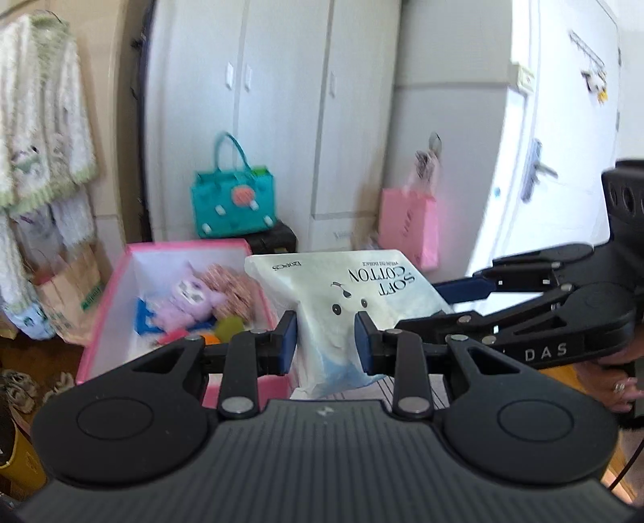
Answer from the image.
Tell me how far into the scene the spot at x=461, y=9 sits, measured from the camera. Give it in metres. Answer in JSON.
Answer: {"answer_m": 0.766}
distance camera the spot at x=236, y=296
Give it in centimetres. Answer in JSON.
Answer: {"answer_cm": 43.1}
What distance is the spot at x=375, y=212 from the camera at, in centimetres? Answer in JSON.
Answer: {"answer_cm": 149.6}
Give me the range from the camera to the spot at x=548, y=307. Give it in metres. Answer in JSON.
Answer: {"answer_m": 0.125}
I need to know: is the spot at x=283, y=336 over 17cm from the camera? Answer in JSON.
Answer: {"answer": false}
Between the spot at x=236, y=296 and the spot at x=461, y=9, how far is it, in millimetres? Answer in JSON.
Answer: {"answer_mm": 1209}
